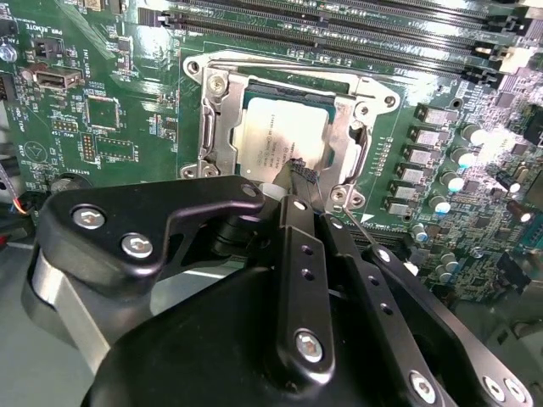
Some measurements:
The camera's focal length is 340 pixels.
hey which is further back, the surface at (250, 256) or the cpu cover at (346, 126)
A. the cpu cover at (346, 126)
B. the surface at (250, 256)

A

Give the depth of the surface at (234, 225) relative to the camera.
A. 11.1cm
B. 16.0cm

A

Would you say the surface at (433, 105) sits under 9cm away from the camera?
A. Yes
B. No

B

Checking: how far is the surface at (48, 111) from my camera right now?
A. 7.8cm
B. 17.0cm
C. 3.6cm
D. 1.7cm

B

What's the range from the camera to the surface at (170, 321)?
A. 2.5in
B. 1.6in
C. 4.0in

A

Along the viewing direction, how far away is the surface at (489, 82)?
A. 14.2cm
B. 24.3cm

A

